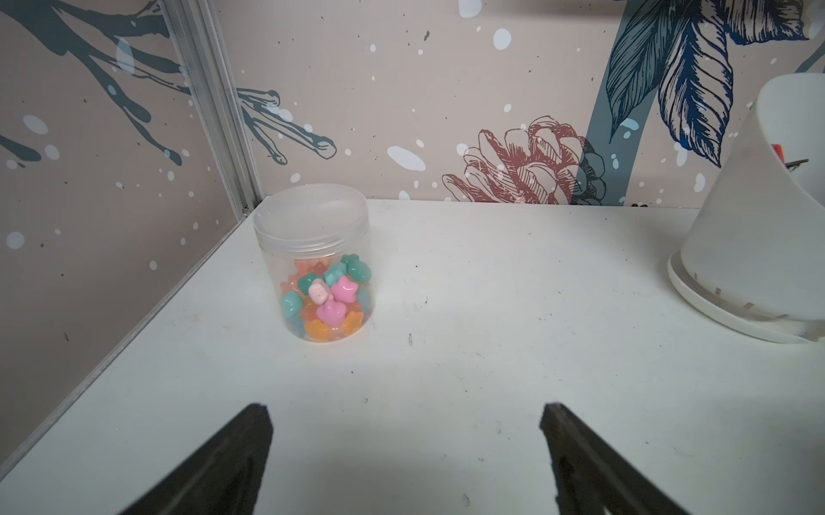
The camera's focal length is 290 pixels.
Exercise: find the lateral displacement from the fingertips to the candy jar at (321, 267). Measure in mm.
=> Left 61 millimetres.
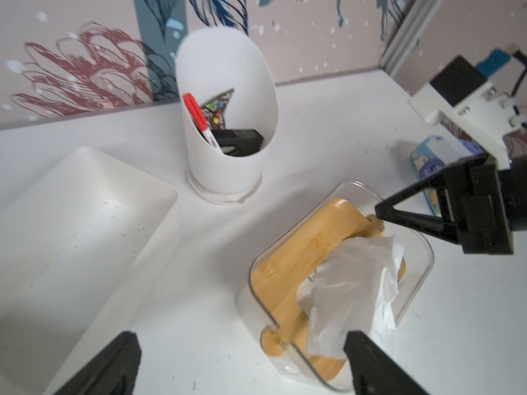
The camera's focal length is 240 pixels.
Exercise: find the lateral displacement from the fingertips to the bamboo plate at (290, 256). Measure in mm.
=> Right 47 millimetres.
